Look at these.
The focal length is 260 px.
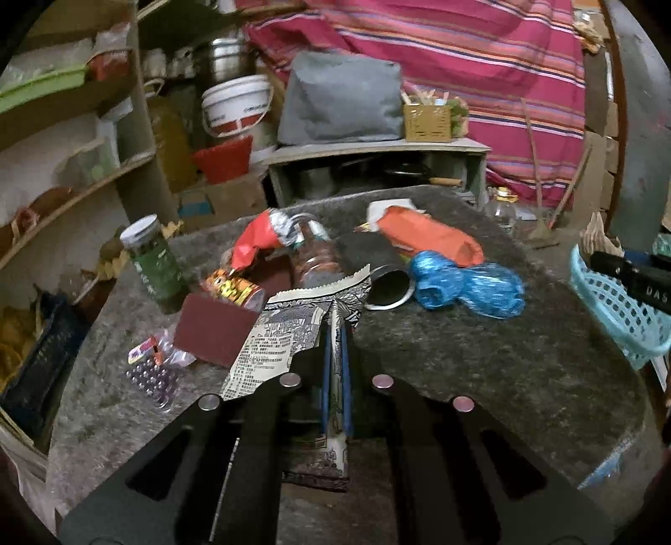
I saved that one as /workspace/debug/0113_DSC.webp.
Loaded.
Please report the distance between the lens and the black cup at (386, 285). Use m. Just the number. 0.269
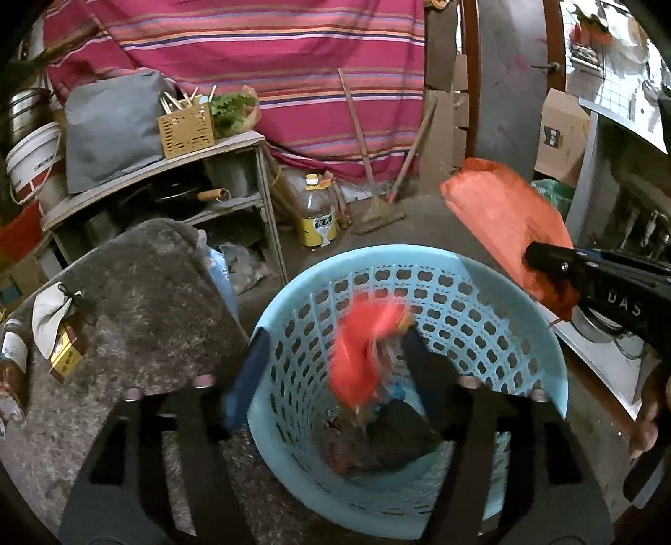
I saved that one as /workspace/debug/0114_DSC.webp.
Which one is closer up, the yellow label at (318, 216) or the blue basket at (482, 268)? blue basket
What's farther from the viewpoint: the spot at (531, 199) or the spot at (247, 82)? spot at (247, 82)
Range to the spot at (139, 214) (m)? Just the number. 0.746
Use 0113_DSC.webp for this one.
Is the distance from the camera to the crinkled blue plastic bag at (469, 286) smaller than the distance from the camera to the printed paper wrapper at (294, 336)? No.
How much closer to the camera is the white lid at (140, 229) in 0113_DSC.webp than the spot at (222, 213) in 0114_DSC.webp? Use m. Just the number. 0.476
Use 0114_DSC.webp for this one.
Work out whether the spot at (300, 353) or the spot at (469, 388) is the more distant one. spot at (300, 353)
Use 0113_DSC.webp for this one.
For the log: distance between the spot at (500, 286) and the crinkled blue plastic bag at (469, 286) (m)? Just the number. 0.033
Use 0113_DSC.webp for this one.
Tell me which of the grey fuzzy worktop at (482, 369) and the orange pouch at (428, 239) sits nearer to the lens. grey fuzzy worktop
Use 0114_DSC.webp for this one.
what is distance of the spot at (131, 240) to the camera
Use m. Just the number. 0.313
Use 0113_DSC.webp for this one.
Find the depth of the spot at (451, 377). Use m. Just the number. 0.188
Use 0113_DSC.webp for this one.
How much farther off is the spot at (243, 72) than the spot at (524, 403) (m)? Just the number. 0.635
